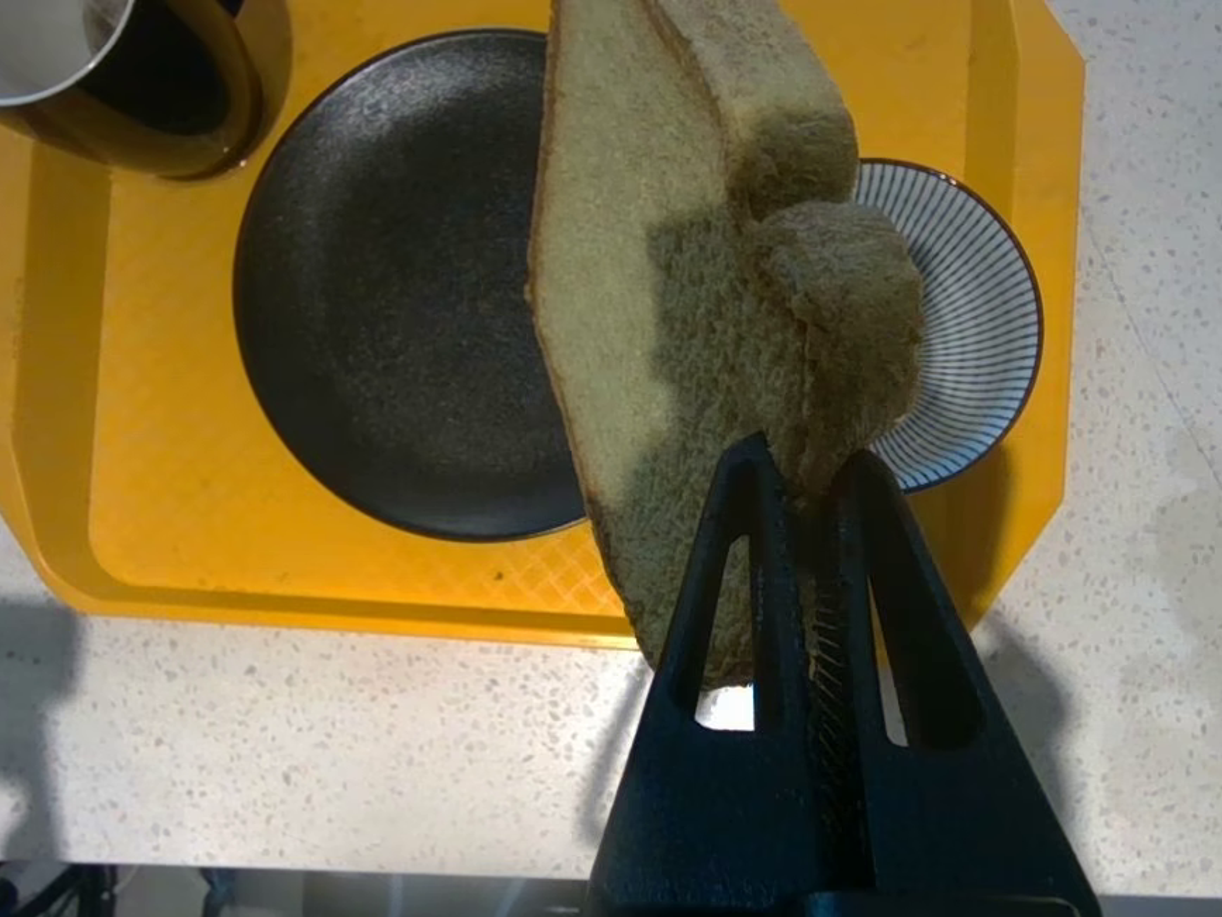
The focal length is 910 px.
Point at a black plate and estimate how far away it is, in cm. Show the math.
Position in the image: (378, 276)
Edge pixels: (379, 57), (418, 532)
Span in the image = √((418 − 379)² + (532 − 57)²) = 477 px
True span ≈ 19.0 cm
Distance = focal length × true span / span in the image = 910 × 19.0 / 477 = 36.2 cm
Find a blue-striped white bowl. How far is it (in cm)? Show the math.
Position in the image: (984, 314)
Edge pixels: (943, 175), (963, 468)
Span in the image = √((963 − 943)² + (468 − 175)²) = 294 px
True span ≈ 10.1 cm
Distance = focal length × true span / span in the image = 910 × 10.1 / 294 = 31.3 cm
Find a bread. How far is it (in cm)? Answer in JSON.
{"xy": [722, 283], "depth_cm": 13.4}
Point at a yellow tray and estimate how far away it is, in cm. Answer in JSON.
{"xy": [172, 519], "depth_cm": 38.0}
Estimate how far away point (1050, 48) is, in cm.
34.8
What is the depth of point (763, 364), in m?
0.126
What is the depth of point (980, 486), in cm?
35.3
